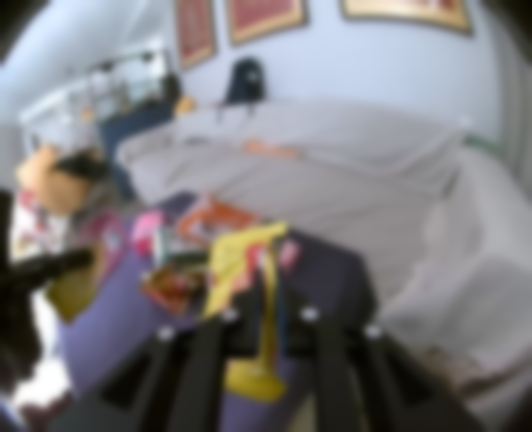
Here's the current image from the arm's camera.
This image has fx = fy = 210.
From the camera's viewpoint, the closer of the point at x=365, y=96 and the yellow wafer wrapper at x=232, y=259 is the yellow wafer wrapper at x=232, y=259.
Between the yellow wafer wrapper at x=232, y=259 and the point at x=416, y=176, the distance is 31.6 inches.
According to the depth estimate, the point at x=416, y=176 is 24.7 inches from the camera.
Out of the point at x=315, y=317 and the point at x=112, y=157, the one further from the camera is the point at x=112, y=157.
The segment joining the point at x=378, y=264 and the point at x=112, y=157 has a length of 90.7 inches.
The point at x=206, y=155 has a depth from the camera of 46.7 inches.
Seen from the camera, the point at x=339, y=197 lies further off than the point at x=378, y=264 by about 8.4 inches.
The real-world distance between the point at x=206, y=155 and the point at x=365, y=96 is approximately 38.7 inches.
